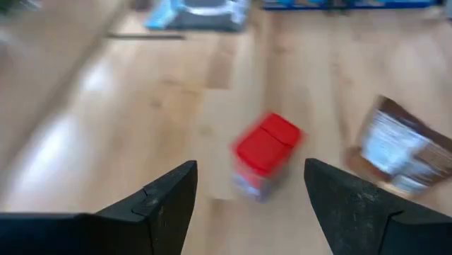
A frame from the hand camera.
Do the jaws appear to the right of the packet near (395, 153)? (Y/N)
N
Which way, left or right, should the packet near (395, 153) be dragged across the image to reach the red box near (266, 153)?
Left
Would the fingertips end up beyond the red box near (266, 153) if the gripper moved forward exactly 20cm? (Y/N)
Y
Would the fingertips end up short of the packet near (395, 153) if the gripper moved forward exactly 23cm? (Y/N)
N
